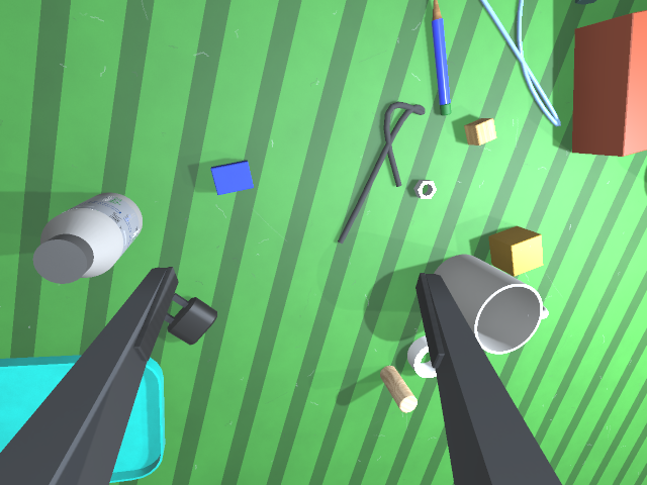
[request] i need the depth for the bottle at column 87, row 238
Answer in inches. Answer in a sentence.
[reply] The bottle at column 87, row 238 has a depth from the camera of 9.9 inches.
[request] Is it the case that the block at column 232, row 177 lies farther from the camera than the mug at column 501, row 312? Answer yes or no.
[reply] no
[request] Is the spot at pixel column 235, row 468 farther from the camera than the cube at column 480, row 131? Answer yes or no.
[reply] yes
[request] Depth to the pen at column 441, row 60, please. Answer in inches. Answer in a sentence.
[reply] The pen at column 441, row 60 lies at roughly 14.3 inches from the camera.
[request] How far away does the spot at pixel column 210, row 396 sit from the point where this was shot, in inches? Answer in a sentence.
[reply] The range from the camera to the spot at pixel column 210, row 396 is 16.6 inches.
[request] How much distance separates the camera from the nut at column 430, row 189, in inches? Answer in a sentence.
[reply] From the viewpoint of this photo, the nut at column 430, row 189 is 16.0 inches away.
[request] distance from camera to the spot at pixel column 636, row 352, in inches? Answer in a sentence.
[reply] The spot at pixel column 636, row 352 appears at a camera distance of 22.7 inches.
